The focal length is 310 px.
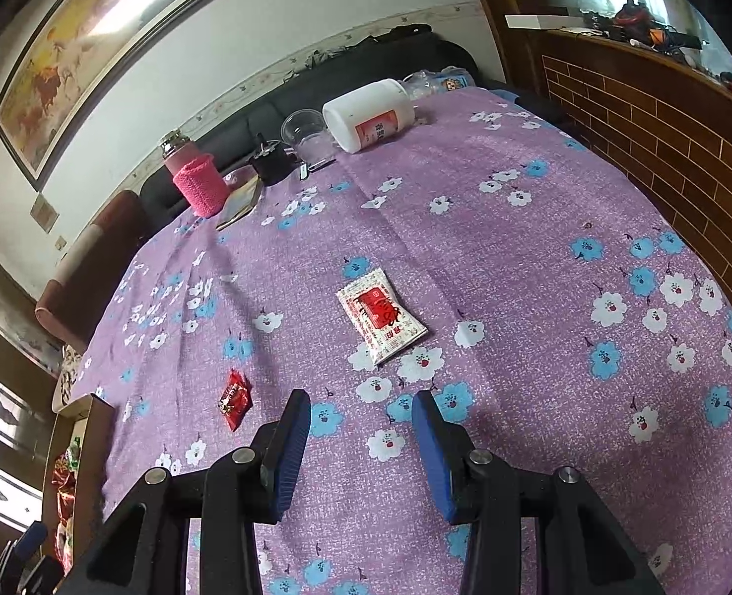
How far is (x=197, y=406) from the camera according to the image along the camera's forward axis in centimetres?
22.2

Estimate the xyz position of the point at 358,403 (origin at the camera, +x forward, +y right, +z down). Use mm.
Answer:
(173, -4, 63)

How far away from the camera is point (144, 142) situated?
1.26m

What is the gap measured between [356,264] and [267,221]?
18.9 centimetres

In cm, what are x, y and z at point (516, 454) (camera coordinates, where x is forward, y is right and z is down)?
(12.0, 7.4, 7.4)

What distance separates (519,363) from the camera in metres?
0.15

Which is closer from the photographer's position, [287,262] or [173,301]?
[287,262]

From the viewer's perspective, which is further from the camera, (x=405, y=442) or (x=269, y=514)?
(x=405, y=442)

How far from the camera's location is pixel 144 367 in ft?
0.93

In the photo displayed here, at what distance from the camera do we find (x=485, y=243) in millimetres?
207

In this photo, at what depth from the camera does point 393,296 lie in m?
0.20

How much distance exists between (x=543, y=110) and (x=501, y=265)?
943 millimetres

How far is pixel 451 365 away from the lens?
0.17 m

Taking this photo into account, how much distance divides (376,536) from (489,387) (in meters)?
0.10

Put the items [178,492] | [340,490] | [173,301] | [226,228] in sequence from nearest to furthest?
[178,492], [340,490], [173,301], [226,228]

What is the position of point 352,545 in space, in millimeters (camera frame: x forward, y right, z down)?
(118, -6, 127)

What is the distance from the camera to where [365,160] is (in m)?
0.37

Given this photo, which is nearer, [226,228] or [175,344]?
[175,344]

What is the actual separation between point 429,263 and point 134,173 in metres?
2.03

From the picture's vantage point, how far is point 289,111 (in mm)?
1150

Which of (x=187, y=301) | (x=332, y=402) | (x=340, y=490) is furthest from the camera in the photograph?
(x=187, y=301)

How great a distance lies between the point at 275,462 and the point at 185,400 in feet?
0.71

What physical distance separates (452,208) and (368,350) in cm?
14.0
